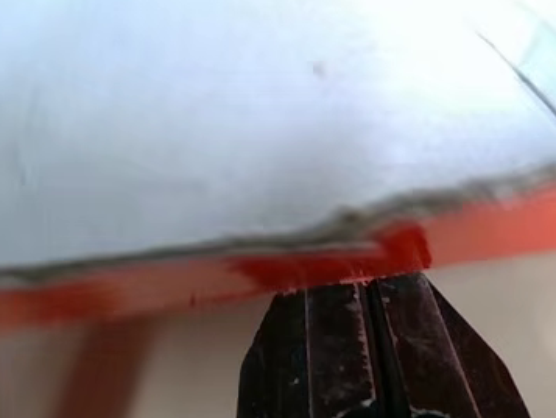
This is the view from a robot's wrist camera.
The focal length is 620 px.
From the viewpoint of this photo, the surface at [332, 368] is 6.4 cm away.
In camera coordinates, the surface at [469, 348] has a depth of 6.7 cm.
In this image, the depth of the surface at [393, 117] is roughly 11.2 cm.
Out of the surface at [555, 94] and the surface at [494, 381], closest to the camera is the surface at [494, 381].
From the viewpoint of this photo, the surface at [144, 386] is 10.5 cm away.
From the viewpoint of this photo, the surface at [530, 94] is 11.1 cm away.
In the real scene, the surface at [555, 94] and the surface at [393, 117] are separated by 2.9 cm, point to point.
